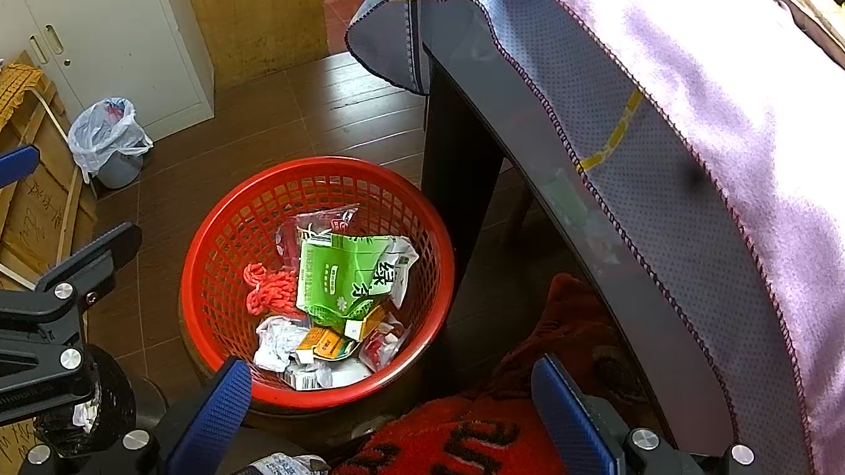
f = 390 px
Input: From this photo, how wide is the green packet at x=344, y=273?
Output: Approximately 8.4 cm.
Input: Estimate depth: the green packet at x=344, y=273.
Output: 29.3 cm or so.
